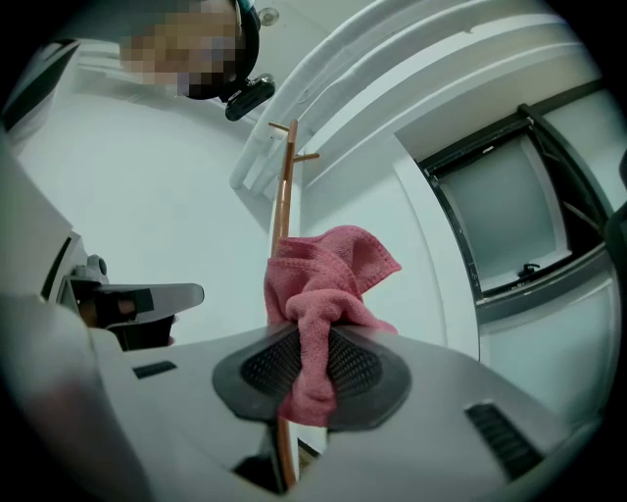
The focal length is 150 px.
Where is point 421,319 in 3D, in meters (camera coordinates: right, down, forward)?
(0.352, 0.223, 0.412)

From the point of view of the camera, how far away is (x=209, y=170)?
0.93 m

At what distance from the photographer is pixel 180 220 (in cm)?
72.6

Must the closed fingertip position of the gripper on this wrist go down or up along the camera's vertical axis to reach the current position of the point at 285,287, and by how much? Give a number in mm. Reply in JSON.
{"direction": "up", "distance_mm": 24}

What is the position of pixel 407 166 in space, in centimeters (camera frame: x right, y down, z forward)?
(39.7, -38.0, 54.0)

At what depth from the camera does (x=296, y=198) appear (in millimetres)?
823

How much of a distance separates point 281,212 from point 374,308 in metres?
0.49

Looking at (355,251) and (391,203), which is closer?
(355,251)

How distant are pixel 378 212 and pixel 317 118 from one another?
22.63 inches

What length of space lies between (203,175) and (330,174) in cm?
95.2

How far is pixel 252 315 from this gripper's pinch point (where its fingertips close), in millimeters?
963

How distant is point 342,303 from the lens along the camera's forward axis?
3.72 inches

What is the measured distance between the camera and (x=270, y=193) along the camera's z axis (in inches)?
51.79

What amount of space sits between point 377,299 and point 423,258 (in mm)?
229

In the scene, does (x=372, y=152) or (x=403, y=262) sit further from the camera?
(x=372, y=152)

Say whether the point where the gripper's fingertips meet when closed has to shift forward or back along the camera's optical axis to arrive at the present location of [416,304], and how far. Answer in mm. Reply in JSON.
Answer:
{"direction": "forward", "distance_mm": 330}

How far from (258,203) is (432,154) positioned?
4.279ft

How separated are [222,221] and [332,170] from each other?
833mm

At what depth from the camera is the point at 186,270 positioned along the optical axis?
0.69 meters

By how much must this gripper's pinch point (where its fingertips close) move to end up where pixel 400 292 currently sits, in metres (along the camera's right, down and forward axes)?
(0.309, 0.093, 0.381)

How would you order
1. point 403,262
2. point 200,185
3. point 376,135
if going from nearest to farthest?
1. point 403,262
2. point 376,135
3. point 200,185

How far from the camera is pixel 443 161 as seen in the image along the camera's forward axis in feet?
1.85

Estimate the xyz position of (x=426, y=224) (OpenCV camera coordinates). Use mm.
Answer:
(397, -103, 461)

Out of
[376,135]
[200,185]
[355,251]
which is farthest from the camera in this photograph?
[200,185]

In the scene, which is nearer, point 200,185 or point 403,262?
point 403,262

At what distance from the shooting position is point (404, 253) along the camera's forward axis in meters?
0.51

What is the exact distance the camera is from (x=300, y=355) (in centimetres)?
9.1
